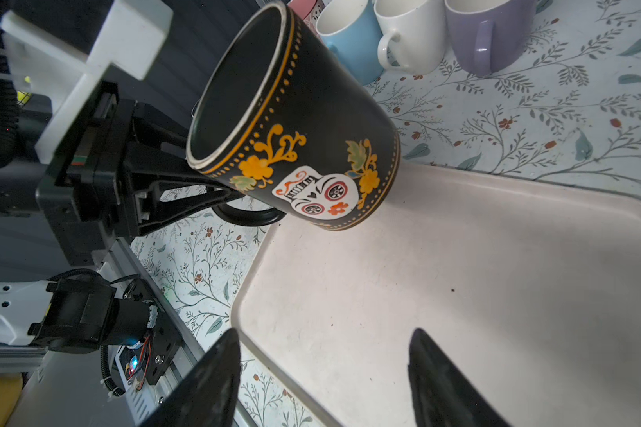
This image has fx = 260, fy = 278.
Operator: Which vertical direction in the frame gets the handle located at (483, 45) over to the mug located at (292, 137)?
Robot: down
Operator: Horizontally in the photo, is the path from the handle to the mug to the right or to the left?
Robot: left
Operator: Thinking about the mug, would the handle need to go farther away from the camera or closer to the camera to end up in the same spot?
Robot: closer
